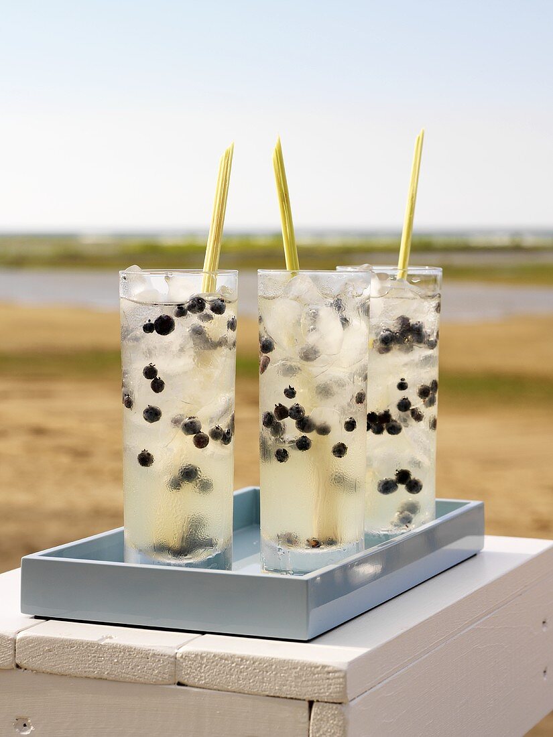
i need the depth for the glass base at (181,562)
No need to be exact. around 839 millimetres
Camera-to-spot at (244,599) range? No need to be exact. around 796 millimetres
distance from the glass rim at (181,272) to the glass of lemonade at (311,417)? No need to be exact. around 107 millimetres
